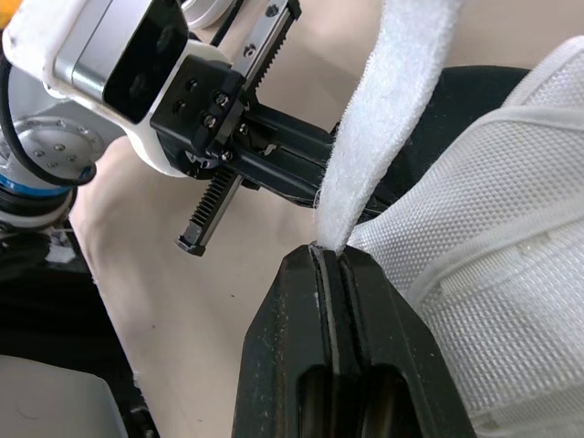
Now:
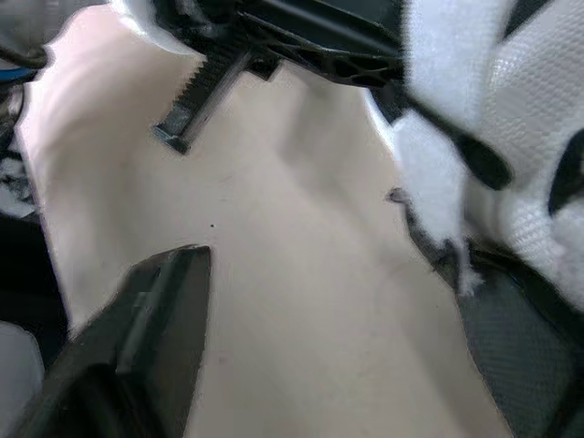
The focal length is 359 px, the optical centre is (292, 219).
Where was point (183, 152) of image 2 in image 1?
[201, 255]
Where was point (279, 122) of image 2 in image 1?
[273, 211]
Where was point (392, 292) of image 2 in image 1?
hidden
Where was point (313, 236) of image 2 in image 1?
hidden
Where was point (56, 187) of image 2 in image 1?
[106, 260]
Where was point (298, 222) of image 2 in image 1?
hidden
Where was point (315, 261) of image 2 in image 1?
hidden
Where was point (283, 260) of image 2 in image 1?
hidden
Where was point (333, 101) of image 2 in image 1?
hidden
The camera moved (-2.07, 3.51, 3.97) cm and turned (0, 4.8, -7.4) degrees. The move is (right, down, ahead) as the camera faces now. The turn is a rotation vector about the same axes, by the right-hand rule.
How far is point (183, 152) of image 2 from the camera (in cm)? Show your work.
Same point in image 1: (201, 255)
Lens distortion: small
Corrected for the turn = (201, 255) rotated by (0, -4.8, 7.4) degrees = (164, 242)
Disparity in y = 242 - 152 = 90 px
Pixels from centre = 242 - 219 = 23 px
Depth = (focal length × move down - pixels from centre × move ahead) / disparity = (359 × 3.51 - 23 × 3.97) / 90 = (1260.09 - 91.31) / 90 = 1168.78 / 90 = 13.0 cm
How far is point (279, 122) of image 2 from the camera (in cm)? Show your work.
Same point in image 1: (273, 211)
Lens distortion: small
Corrected for the turn = (273, 211) rotated by (0, -4.8, 7.4) degrees = (244, 207)
Disparity in y = 207 - 122 = 85 px
Pixels from centre = 207 - 219 = -12 px
Depth = (focal length × move down - pixels from centre × move ahead) / disparity = (359 × 3.51 - (-12) × 3.97) / 85 = (1260.09 - (-47.64)) / 85 = 1307.73 / 85 = 15.4 cm
